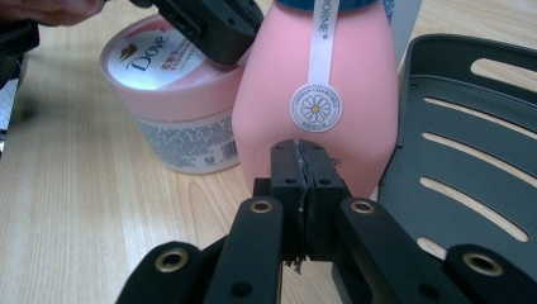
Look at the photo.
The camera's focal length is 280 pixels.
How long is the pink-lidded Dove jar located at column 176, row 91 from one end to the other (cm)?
10.7 cm.
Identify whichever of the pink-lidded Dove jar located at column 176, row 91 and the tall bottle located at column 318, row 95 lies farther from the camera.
The pink-lidded Dove jar.
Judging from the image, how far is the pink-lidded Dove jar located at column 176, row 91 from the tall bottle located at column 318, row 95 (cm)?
7.3 cm.
